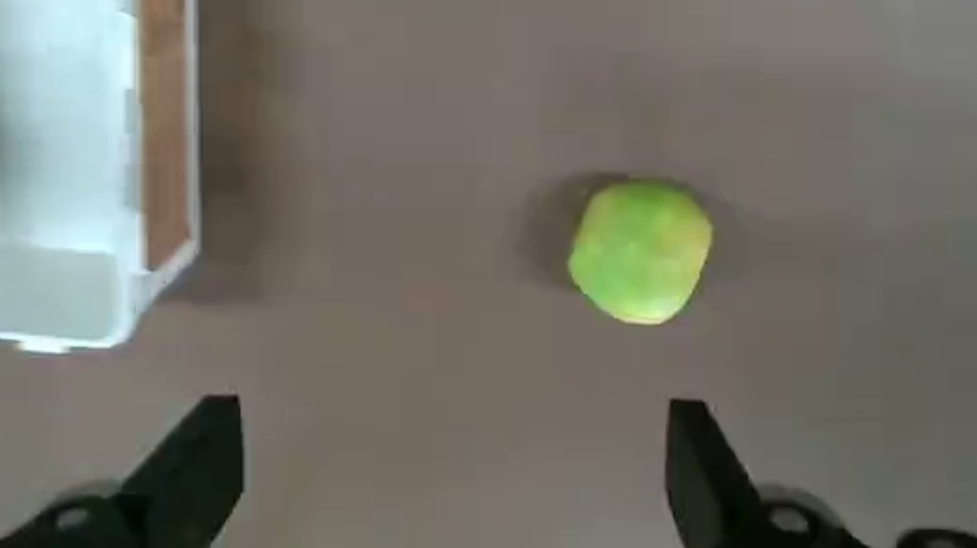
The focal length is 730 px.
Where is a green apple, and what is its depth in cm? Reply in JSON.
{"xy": [642, 250], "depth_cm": 39.2}
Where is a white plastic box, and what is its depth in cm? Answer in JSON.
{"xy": [28, 116], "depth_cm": 45.1}
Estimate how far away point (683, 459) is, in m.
0.124
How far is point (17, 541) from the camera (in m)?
0.093
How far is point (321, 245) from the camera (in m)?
0.468
